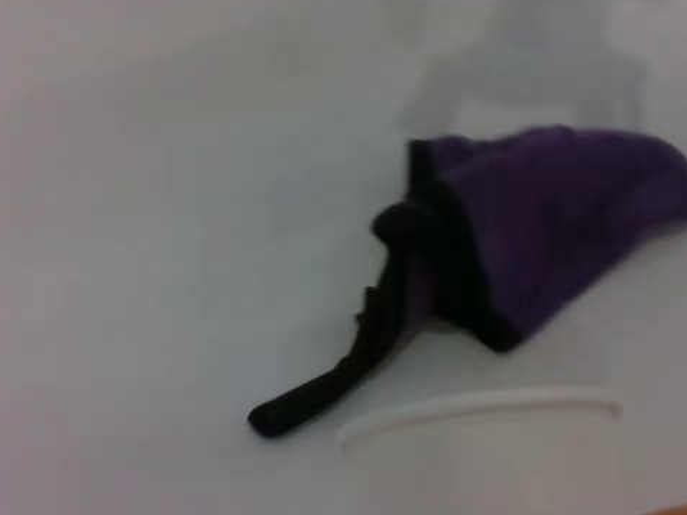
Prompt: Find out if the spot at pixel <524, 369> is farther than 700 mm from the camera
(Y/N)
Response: N

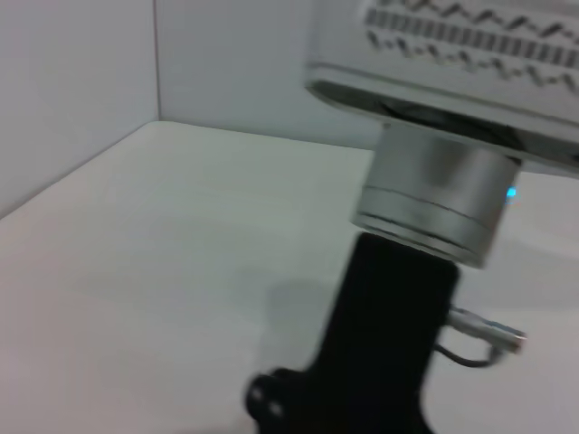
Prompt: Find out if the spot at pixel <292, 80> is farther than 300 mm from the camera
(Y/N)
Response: Y

